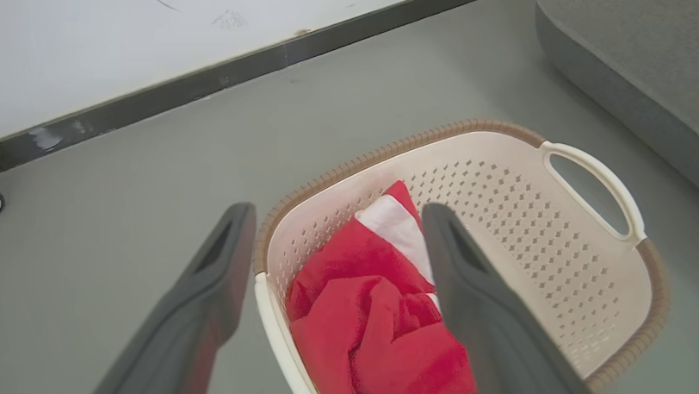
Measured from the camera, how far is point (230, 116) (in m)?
0.62

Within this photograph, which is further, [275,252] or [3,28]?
[3,28]

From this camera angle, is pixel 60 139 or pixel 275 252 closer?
pixel 275 252

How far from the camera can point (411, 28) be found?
28.99 inches

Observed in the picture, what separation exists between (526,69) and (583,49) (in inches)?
5.69

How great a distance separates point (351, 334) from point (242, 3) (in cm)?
45.9

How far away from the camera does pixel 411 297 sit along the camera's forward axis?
0.38m

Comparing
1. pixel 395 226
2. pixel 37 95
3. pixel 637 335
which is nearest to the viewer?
pixel 637 335

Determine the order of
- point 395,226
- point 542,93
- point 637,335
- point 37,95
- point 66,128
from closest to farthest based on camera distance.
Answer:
point 637,335 → point 395,226 → point 37,95 → point 66,128 → point 542,93

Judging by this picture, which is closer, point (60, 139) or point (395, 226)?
point (395, 226)

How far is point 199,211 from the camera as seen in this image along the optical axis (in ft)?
1.75

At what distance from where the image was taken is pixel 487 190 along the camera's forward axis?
0.46m

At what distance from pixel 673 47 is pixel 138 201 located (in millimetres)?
641

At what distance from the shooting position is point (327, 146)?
0.59 m

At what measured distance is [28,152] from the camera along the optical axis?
56.4 cm

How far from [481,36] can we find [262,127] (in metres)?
0.41

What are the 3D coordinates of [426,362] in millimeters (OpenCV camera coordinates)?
(54, 116, 312)

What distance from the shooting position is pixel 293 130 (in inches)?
23.82

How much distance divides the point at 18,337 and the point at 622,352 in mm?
557

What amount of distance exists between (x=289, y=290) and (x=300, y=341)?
7.8 cm

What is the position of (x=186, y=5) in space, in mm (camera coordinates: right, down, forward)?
(-208, -243, 520)

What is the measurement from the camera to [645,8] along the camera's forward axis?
436mm

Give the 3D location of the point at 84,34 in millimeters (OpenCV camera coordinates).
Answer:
(-315, -193, 484)
